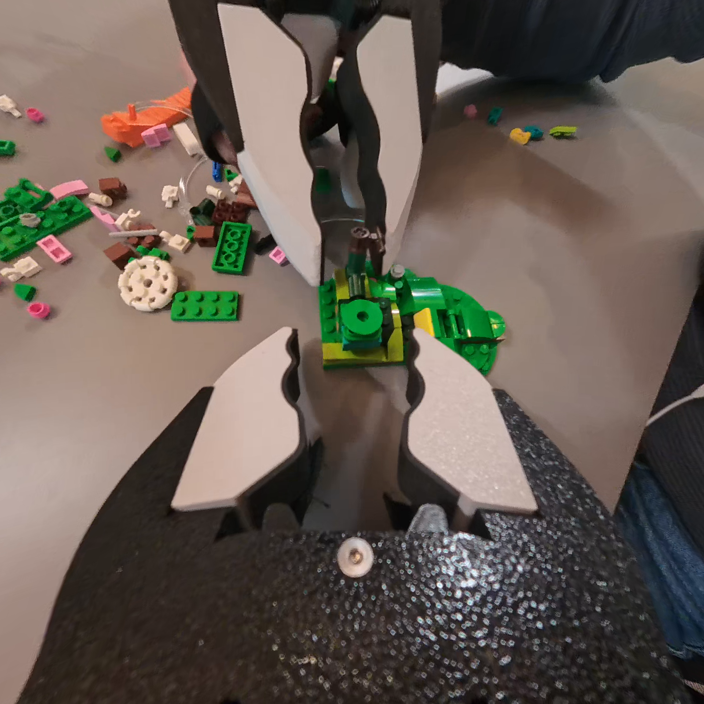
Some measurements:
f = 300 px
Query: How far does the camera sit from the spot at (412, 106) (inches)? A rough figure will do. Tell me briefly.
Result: About 5 inches.
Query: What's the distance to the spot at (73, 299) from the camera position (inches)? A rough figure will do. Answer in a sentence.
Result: The camera is 6 inches from the spot at (73, 299).
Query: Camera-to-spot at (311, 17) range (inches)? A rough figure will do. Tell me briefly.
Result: 5 inches.
